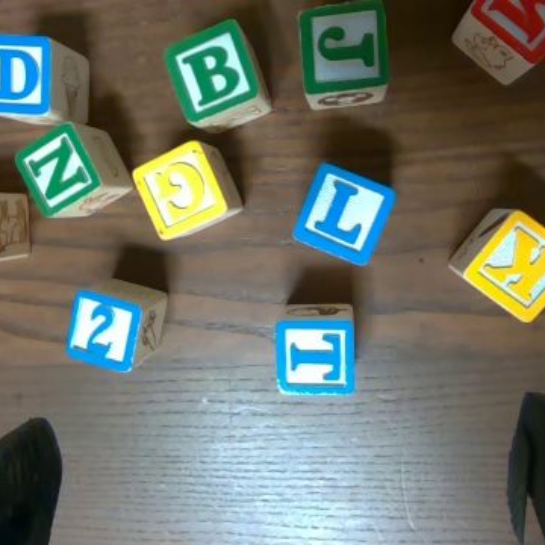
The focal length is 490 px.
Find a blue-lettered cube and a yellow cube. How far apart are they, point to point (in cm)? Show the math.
Blue-lettered cube: at (345, 212), depth ≈ 18.0 cm
Yellow cube: at (183, 180), depth ≈ 18.8 cm
Difference across the image ≈ 6.2 cm
Depth difference = 18.8 − 18.0 = 0.8 cm
Total distance = √(difference across the image² + depth difference²) = √(6.2² + 0.8²) = 6.3 cm
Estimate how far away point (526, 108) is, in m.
0.194
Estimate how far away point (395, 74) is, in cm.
20.0
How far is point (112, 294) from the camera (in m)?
0.205
